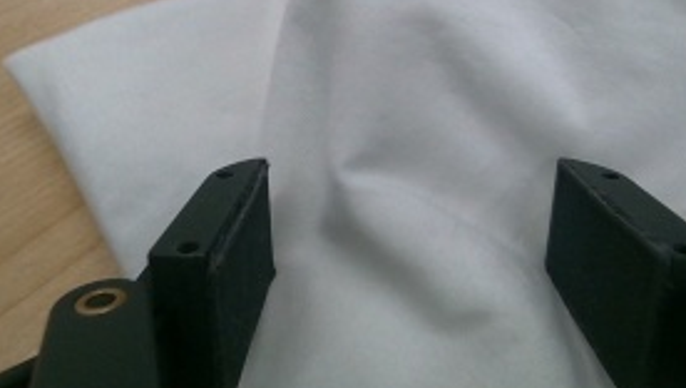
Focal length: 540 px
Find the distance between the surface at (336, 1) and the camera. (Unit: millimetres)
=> Around 112 mm.
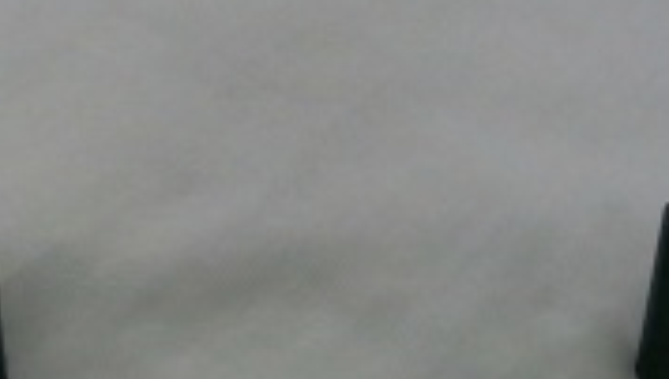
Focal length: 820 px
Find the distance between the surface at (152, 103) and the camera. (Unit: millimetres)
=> Around 118 mm.
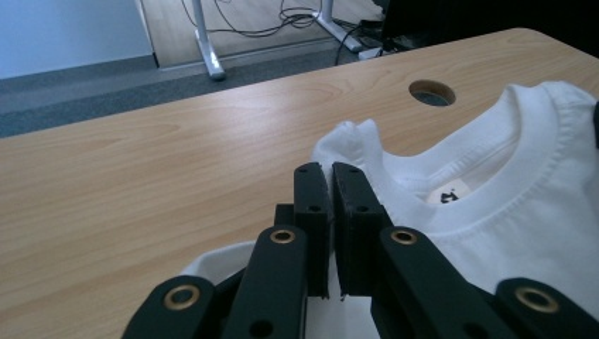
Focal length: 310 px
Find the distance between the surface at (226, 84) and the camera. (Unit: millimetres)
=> Around 1446 mm.
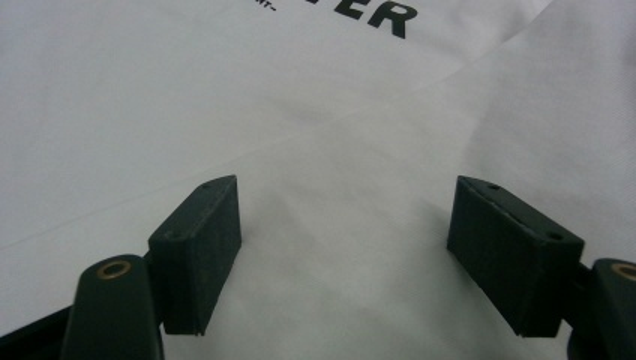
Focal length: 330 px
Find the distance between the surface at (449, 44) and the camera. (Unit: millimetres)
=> Around 202 mm.
